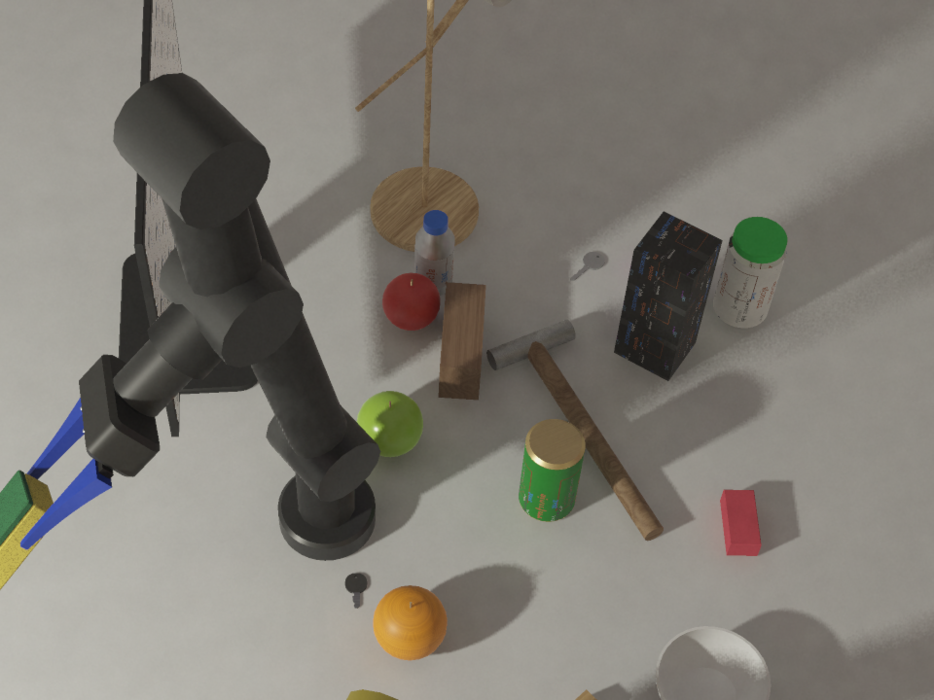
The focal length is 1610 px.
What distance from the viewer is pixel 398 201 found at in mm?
2107

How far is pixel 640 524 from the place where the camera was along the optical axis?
183.0 centimetres

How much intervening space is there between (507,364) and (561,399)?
0.085 m

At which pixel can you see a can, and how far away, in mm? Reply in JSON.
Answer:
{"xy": [551, 470], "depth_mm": 1755}

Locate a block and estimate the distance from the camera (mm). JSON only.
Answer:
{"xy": [462, 341], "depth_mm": 1915}

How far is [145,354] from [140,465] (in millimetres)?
93

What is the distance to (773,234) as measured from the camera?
1930 millimetres

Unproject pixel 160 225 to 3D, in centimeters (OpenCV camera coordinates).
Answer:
(-31.1, -12.7, 163.3)

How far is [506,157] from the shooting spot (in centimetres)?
218.0

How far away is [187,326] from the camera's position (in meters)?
1.331

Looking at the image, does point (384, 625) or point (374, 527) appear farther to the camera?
point (374, 527)

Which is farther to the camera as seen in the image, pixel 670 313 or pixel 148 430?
pixel 670 313

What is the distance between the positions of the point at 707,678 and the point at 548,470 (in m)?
0.282

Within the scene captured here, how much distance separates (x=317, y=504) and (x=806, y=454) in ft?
1.941

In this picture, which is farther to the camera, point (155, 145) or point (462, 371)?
point (462, 371)

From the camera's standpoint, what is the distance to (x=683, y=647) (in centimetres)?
173.3

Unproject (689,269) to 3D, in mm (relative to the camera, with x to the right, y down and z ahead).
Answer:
(251, -90, 1818)

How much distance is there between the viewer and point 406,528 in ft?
6.026

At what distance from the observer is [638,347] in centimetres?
195.8
